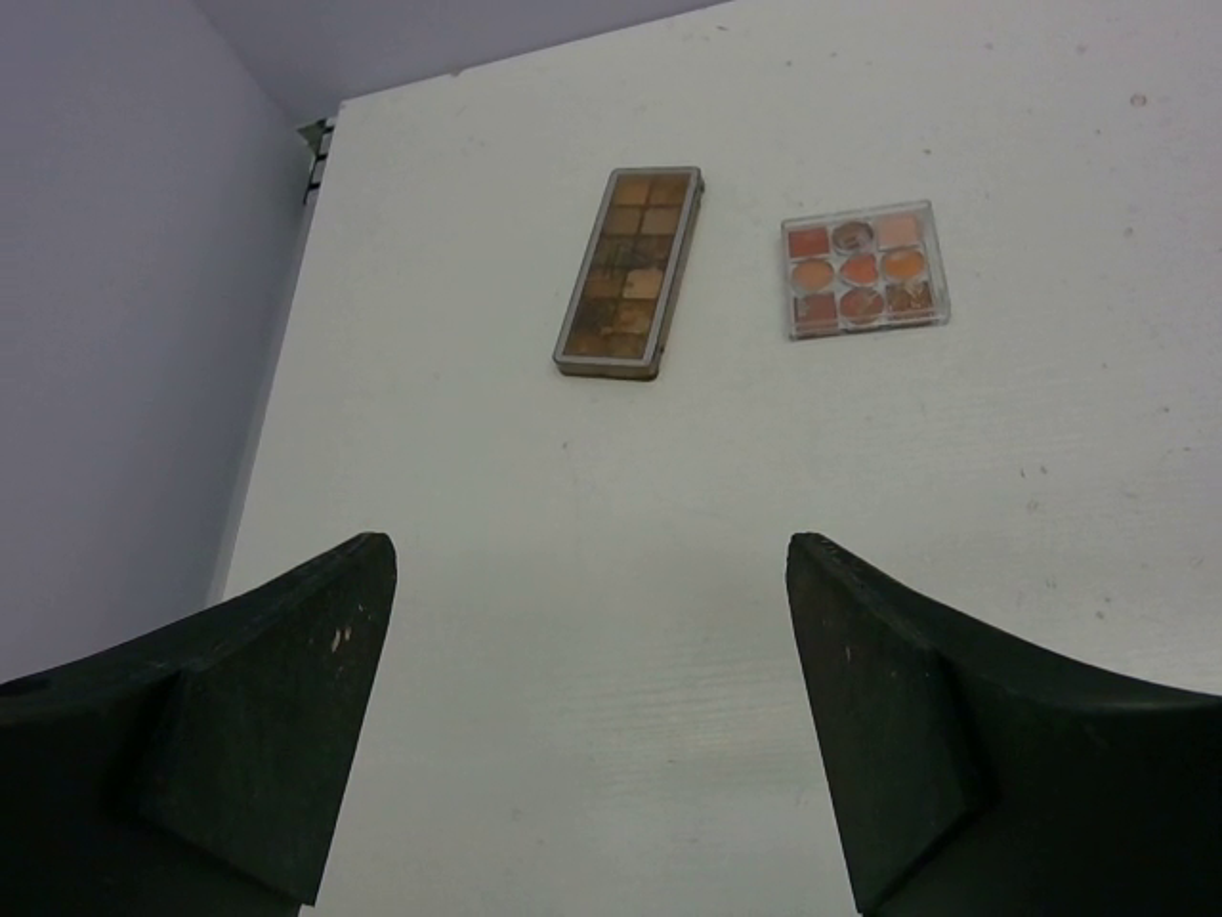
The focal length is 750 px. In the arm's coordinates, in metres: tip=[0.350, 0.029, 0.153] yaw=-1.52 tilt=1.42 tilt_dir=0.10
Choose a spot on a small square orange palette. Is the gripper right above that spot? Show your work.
Small square orange palette: at (863, 268)
Spot straight below the gripper: (708, 713)
Gap right in the picture ≈ 0.087 m
Gap up in the picture ≈ 0.195 m
Picture right, in the arm's axes = (cos(yaw), sin(yaw)) = (cos(-1.52), sin(-1.52)) = (0.051, -0.999)
Picture up, in the arm's axes = (-sin(yaw), cos(yaw)) = (0.999, 0.051)
Move = gap right × picture right + gap up × picture up = 0.087 × (0.051, -0.999) + 0.195 × (0.999, 0.051) = (0.199, -0.077) m
Goal = tip + move = (0.350, 0.029) + (0.199, -0.077) = (0.549, -0.048) m
Distance to move = √(0.199² + (-0.077)²) = 0.213 m
Lined up (within 0.02 m)? 0.213 ≥ 0.02, so no
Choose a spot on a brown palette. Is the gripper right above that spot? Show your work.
Brown palette: at (621, 306)
Spot straight below the gripper: (708, 713)
Gap right in the picture ≈ -0.029 m
Gap up in the picture ≈ 0.194 m
Picture right, in the arm's axes = (cos(yaw), sin(yaw)) = (cos(-1.52), sin(-1.52)) = (0.051, -0.999)
Picture up, in the arm's axes = (-sin(yaw), cos(yaw)) = (0.999, 0.051)
Move = gap right × picture right + gap up × picture up = -0.029 × (0.051, -0.999) + 0.194 × (0.999, 0.051) = (0.192, 0.039) m
Goal = tip + move = (0.350, 0.029) + (0.192, 0.039) = (0.542, 0.068) m
Distance to move = √(0.192² + 0.039²) = 0.196 m
Lined up (within 0.02 m)? 0.196 ≥ 0.02, so no
